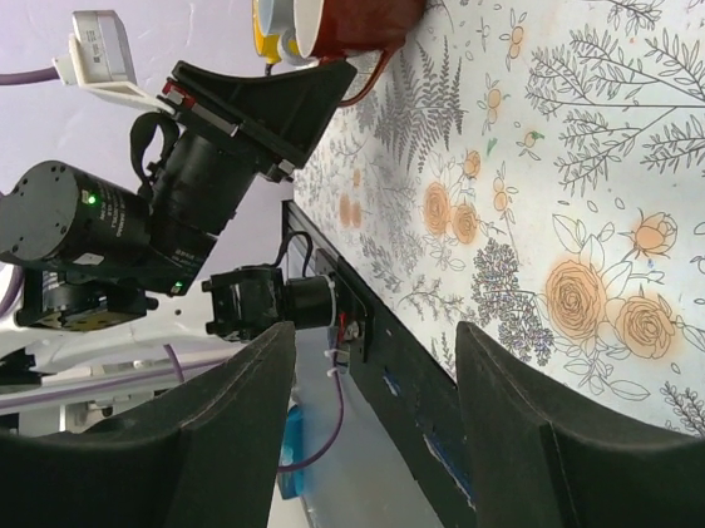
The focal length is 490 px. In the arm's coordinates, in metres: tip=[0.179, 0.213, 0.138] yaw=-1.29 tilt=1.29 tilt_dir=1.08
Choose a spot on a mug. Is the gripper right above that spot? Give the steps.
Mug: pixel (355, 6)
Where the gripper would land: (669, 298)
Gap right in the image ~ -0.194 m
Gap up in the image ~ 0.166 m
Image right, in the arm's axes = (cos(yaw), sin(yaw)) = (cos(-1.29), sin(-1.29)) = (0.277, -0.961)
Image up, in the arm's axes = (-sin(yaw), cos(yaw)) = (0.961, 0.277)
Move = gap right * image right + gap up * image up = -0.194 * (0.277, -0.961) + 0.166 * (0.961, 0.277) = (0.106, 0.232) m
Target = tip + move = (0.179, 0.213) + (0.106, 0.232) = (0.285, 0.445) m
Distance to move = sqrt(0.106**2 + 0.232**2) = 0.255 m
Lined up (within 0.02 m)? 0.255 >= 0.02, so no
